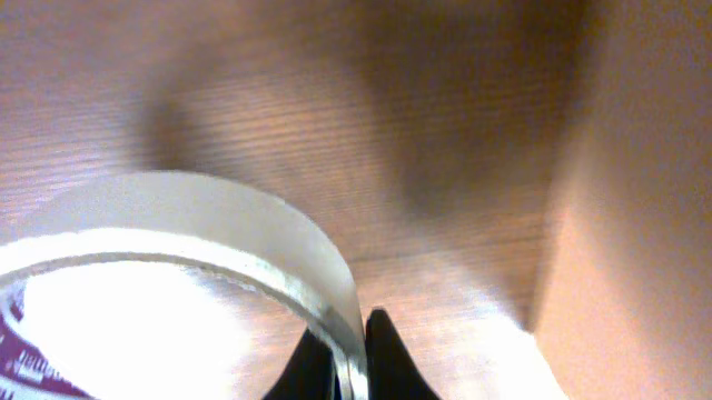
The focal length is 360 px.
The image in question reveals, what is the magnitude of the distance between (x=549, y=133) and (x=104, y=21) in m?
0.117

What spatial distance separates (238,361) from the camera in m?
0.140

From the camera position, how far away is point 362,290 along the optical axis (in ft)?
0.404

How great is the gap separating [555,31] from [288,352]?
13.5 cm

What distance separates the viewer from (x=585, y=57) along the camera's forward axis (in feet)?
0.299

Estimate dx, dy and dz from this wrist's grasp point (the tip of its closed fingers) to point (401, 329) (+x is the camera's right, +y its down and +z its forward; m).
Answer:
(0.017, 0.013, 0.037)

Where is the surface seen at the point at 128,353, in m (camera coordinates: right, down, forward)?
(-0.080, 0.053, 0.125)

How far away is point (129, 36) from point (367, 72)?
0.190ft

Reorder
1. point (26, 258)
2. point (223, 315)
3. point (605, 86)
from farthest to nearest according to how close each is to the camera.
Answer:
point (223, 315) → point (605, 86) → point (26, 258)

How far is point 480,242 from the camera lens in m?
0.116

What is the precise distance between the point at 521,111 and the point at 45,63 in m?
0.121

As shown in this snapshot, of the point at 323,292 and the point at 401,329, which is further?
the point at 401,329

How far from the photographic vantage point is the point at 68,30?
3.33 inches

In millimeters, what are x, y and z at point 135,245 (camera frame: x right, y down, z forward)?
(-38, 8, 62)

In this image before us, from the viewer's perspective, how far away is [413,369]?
2.47 inches

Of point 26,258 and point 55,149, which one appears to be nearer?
point 26,258

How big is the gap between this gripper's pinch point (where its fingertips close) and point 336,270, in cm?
2.2

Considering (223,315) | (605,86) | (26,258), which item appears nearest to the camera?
(26,258)

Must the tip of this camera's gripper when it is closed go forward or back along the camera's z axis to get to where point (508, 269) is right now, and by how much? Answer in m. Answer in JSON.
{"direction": "forward", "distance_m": 0.026}

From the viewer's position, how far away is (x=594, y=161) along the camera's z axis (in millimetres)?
99

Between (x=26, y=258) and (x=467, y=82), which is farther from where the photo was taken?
(x=467, y=82)

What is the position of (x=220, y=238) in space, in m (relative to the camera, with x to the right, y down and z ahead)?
(-0.025, 0.007, 0.065)

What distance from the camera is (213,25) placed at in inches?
3.35

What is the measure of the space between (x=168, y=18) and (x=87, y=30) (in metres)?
0.020

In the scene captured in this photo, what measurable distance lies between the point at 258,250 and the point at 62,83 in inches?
2.82

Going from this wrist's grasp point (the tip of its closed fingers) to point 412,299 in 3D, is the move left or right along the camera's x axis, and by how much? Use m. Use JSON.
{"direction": "right", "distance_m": 0.020}

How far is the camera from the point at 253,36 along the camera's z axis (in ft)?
0.284
